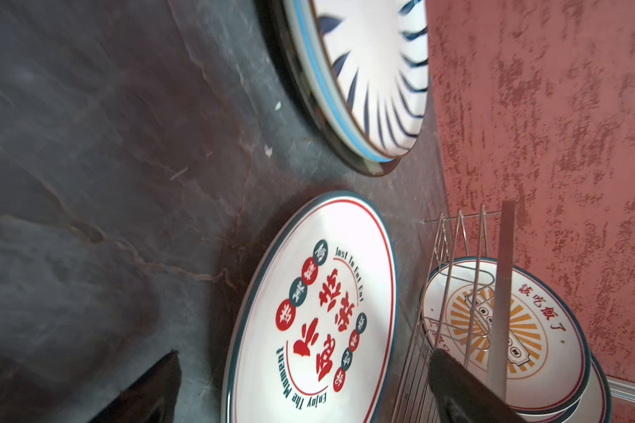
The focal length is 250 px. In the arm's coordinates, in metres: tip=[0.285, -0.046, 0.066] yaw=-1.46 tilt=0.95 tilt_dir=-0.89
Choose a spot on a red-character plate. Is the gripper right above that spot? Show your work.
Red-character plate: at (313, 332)
Going straight down, the gripper lands at: (244, 339)
Error right in the picture ≈ 0.071 m
Error up in the picture ≈ -0.024 m, after correcting for the viewing angle (in raw pixels, the point is above the landing spot)
Picture right, in the arm's axes = (cos(yaw), sin(yaw)) = (cos(-1.46), sin(-1.46)) = (0.111, -0.994)
Picture up, in the arm's axes = (-sin(yaw), cos(yaw)) = (0.994, 0.111)
Move = error right × picture right + error up × picture up = 0.071 × (0.111, -0.994) + (-0.024) × (0.994, 0.111) = (-0.016, -0.073) m
New position = tip + move = (0.285, -0.046) + (-0.016, -0.073) = (0.269, -0.119) m
Length of the move = √((-0.016)² + (-0.073)²) = 0.075 m
Lined up (within 0.02 m)? 0.075 ≥ 0.02, so no
